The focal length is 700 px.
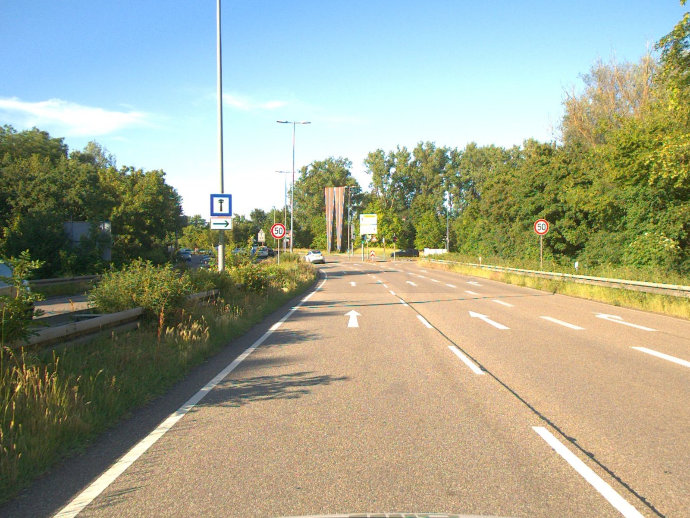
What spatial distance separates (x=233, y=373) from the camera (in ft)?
30.3

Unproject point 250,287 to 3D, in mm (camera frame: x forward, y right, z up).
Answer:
(20184, -2718, -778)

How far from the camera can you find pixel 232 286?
1702 centimetres

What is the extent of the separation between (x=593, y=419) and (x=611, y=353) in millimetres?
5243

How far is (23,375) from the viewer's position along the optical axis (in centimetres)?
618

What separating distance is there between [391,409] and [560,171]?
4211 centimetres

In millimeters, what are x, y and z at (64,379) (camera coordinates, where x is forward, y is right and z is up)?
(6441, -2555, -1047)

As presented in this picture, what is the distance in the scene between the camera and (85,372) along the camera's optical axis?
7093 millimetres

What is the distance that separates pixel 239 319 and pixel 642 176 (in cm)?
2351

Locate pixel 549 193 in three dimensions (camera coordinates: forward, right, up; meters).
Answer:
(45.12, 13.35, 4.06)

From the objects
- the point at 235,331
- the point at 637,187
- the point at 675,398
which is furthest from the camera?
the point at 637,187

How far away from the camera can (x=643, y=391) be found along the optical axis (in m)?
8.11

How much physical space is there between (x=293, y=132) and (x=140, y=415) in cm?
4310

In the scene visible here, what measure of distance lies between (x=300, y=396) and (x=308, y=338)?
549 cm

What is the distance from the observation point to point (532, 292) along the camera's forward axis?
1172 inches

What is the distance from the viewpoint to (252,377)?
29.0 ft

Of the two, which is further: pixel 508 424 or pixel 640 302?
pixel 640 302

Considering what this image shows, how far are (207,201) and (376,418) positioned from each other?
13.1 meters

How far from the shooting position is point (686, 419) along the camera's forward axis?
6712 millimetres

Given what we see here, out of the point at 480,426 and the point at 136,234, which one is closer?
the point at 480,426

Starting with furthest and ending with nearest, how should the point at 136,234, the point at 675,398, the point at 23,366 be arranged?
the point at 136,234 > the point at 675,398 > the point at 23,366

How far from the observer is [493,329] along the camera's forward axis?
1498 centimetres

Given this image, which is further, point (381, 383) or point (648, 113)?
point (648, 113)
